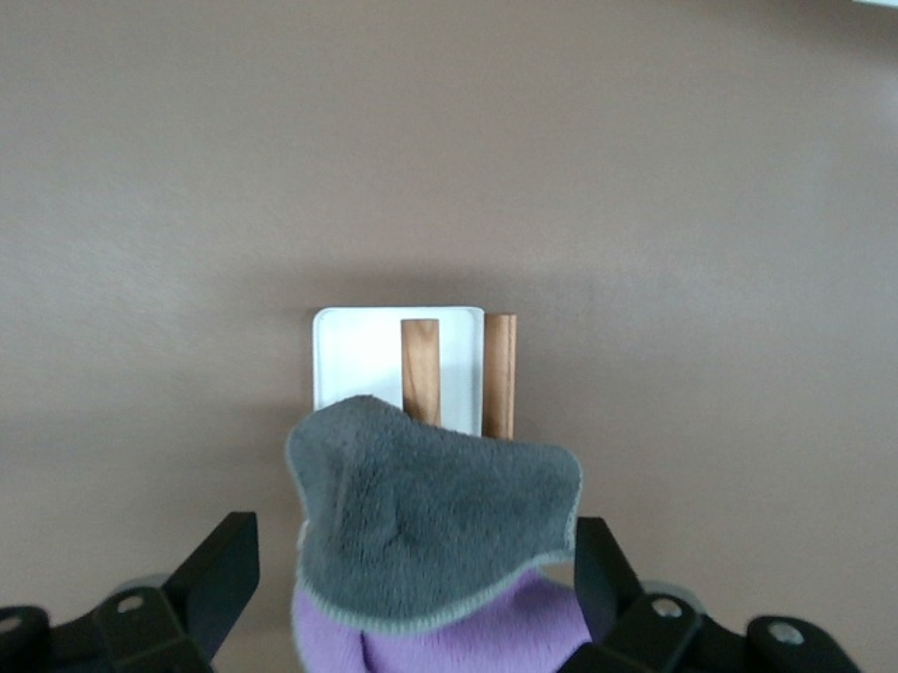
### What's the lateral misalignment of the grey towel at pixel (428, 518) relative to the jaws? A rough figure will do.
2 mm to the right

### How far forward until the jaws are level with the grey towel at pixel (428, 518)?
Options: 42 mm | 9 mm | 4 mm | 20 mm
20 mm

